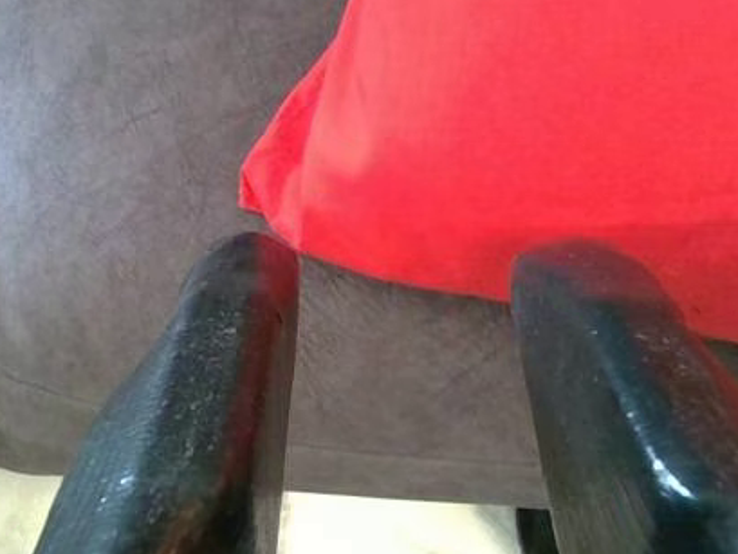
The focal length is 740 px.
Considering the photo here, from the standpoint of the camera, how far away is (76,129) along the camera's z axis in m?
0.275

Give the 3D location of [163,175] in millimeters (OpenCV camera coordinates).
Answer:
(-73, -36, 260)

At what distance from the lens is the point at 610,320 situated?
0.074 metres

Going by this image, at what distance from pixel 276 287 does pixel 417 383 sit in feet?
0.544

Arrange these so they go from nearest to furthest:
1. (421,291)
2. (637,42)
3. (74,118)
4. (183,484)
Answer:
(183,484) < (637,42) < (421,291) < (74,118)

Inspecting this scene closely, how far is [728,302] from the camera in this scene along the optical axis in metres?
0.175

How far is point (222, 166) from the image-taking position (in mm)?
254

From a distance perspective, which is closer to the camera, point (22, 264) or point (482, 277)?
point (482, 277)

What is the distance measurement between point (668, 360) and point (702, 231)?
10.5 centimetres

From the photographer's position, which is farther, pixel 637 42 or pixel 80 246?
pixel 80 246

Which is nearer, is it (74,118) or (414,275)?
(414,275)

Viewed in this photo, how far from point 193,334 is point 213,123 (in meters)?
0.198

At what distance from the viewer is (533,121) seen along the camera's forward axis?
0.162m

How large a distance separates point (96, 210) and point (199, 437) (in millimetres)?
229

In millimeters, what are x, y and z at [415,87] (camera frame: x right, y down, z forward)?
(11, -46, 176)

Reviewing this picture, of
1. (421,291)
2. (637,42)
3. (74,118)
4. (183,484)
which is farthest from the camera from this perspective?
(74,118)

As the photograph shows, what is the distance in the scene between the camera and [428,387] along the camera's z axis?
0.242 m

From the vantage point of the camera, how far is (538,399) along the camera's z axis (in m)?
0.094

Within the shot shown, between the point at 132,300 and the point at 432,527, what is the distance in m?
0.436

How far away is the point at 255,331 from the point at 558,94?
109 millimetres

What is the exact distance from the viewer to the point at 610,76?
0.151 metres

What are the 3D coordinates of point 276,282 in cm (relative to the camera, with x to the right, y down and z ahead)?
(-1.0, 0.1, 8.4)

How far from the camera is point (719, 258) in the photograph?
0.164m
